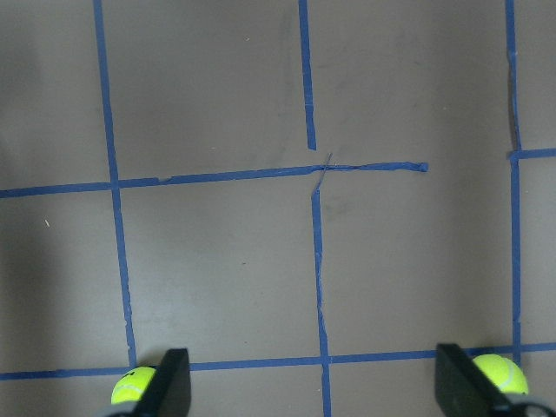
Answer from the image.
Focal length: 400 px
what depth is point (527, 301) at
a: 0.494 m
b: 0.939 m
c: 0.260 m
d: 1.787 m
a
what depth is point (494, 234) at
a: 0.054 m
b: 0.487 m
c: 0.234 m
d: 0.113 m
b
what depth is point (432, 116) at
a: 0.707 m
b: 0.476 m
b
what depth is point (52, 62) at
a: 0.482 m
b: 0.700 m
a
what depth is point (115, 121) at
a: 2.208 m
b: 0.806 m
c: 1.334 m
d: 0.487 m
d
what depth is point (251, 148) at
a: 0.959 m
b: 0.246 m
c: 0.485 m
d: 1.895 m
c
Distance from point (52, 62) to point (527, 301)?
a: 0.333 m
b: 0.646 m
b
